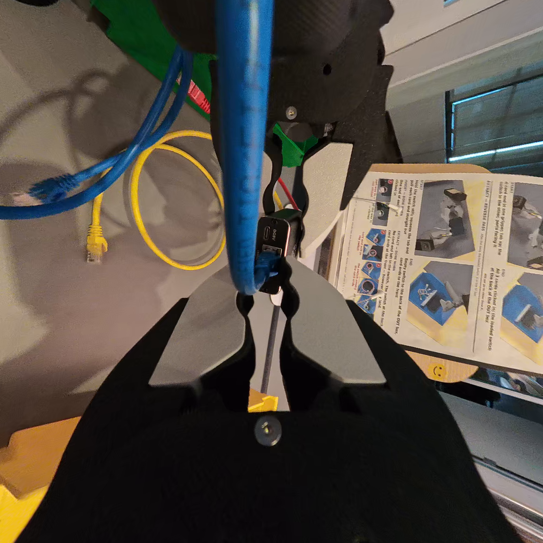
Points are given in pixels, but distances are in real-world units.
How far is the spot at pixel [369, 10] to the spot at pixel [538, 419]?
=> About 17.4ft apart.
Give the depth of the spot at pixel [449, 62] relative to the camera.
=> That's 7.5ft.
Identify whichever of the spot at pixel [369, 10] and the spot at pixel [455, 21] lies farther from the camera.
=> The spot at pixel [455, 21] lies farther out.
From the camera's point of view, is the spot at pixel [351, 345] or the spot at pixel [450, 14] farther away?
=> The spot at pixel [450, 14] sits farther back.
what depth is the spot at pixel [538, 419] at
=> About 10.5ft from the camera.
